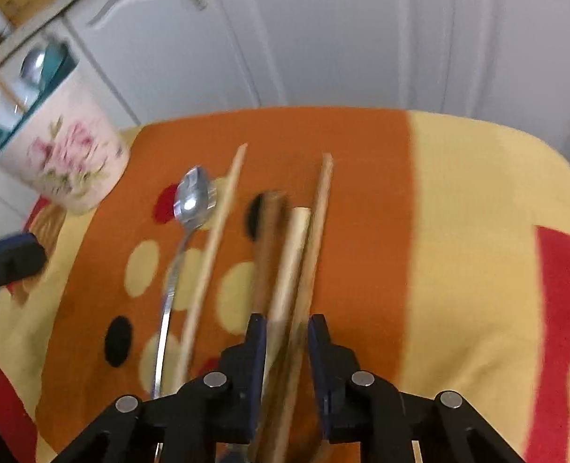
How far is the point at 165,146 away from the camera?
244mm

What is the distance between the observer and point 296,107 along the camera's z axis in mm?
224

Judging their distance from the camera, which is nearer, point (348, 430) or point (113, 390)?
point (348, 430)

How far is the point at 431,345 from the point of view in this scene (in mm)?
117

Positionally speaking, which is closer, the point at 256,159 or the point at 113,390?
the point at 113,390

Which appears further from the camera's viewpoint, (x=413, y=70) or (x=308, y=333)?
(x=413, y=70)

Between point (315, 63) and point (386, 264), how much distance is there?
560 mm

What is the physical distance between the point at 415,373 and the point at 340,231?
3.36 inches

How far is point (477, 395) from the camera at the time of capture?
0.098m

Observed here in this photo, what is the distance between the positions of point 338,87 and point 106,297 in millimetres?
615

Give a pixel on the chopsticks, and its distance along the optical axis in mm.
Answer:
(294, 274), 148 mm

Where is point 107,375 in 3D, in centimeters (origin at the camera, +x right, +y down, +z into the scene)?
(-11.6, 9.2, 14.5)

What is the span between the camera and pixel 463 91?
19.11 inches

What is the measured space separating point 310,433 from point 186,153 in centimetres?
22.0

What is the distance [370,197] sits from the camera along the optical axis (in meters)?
0.165

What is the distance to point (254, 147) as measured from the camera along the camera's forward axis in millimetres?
210

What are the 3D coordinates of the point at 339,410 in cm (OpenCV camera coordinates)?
(1.5, 4.9, 6.8)

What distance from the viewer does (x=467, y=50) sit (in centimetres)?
39.9
